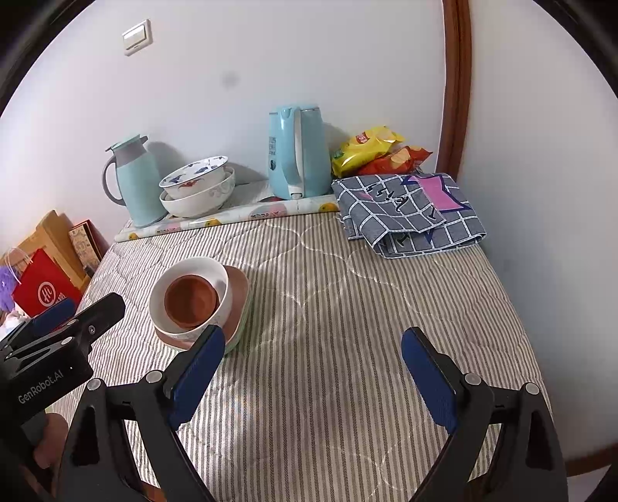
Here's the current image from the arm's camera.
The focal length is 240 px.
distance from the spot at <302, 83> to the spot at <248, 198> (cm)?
32.1 cm

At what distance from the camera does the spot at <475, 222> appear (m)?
0.371 m

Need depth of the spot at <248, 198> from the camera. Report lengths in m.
0.559 m

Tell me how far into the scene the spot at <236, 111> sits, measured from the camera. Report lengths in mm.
485 mm

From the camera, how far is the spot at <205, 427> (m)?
0.218 m

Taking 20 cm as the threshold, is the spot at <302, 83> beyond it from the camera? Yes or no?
yes

